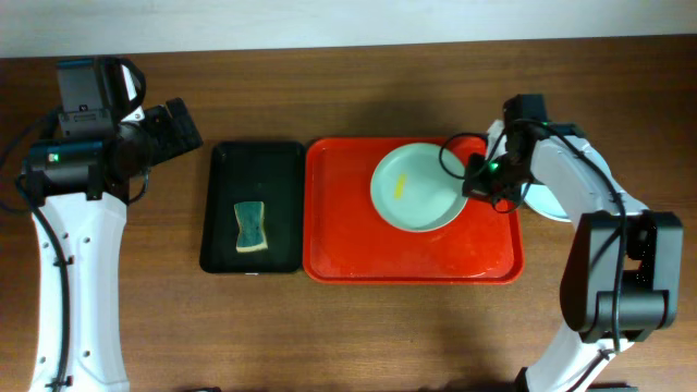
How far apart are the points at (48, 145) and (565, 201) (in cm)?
54.7
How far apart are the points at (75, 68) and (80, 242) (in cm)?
17.4
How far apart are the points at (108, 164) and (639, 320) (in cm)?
52.9
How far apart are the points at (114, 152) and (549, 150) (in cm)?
49.9
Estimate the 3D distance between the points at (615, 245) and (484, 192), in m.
0.350
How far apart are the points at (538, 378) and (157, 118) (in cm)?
59.5
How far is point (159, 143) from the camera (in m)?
0.618
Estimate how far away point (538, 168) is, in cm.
65.3
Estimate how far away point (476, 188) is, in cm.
82.1
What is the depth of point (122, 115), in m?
0.528
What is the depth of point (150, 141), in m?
0.587
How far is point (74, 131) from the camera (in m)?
0.487
